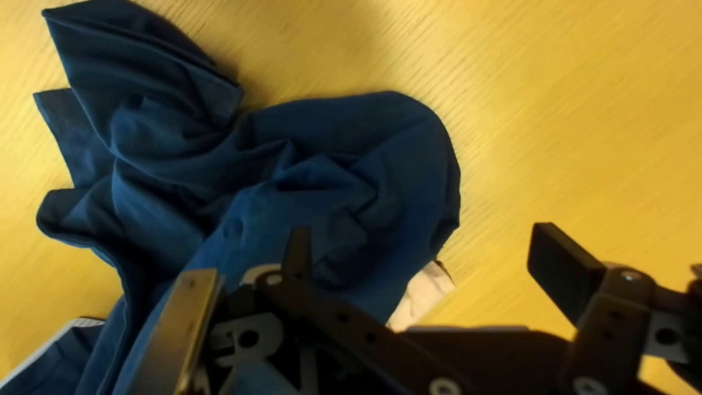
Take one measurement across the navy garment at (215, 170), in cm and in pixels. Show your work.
Real size ≈ 32.6 cm
Edge pixels: (38, 211), (439, 119)
Apparent size = √((439 − 38)² + (211 − 119)²) = 411 px
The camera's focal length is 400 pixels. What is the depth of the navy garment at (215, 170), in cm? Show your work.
Depth = focal length × real size / apparent size = 400 × 32.6 / 411 = 31.7 cm
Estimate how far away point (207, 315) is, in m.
0.097
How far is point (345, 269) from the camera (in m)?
0.275
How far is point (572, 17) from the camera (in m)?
0.292
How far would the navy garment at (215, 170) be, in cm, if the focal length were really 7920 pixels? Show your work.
Depth = focal length × real size / apparent size = 7920 × 32.6 / 411 = 628.2 cm
